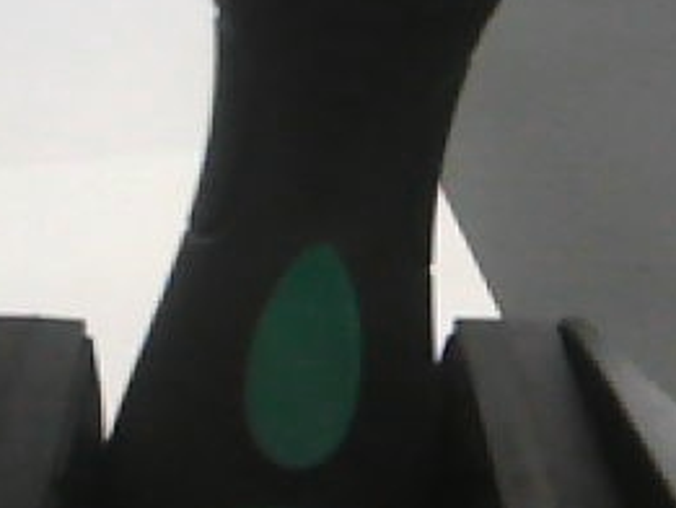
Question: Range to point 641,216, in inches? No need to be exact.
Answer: 81 in

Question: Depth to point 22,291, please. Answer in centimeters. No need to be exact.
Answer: 71 cm

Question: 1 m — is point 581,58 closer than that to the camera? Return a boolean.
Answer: false

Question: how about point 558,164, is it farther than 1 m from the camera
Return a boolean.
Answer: true

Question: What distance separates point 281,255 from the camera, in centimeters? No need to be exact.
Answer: 10 cm

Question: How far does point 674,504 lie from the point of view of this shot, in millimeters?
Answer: 86 mm

